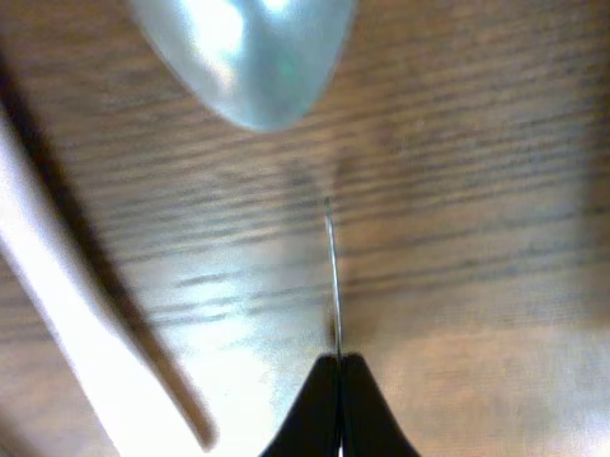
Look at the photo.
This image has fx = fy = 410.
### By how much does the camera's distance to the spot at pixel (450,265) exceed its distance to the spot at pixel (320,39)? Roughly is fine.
0.02 meters

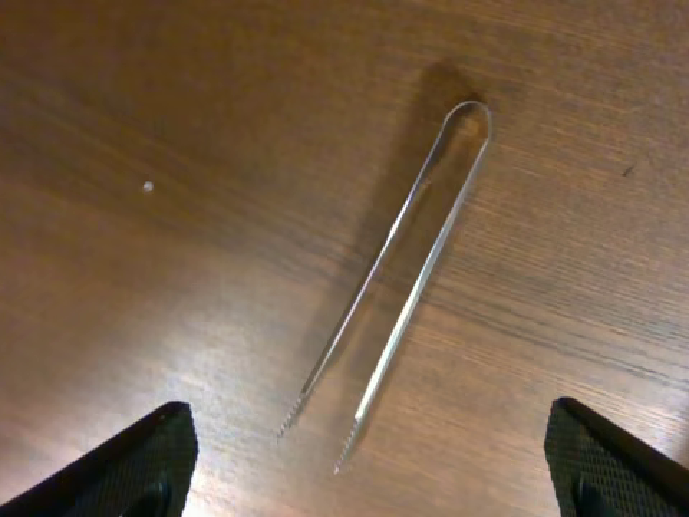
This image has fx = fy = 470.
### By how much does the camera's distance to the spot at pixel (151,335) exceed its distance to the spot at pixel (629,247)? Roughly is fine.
0.10 meters

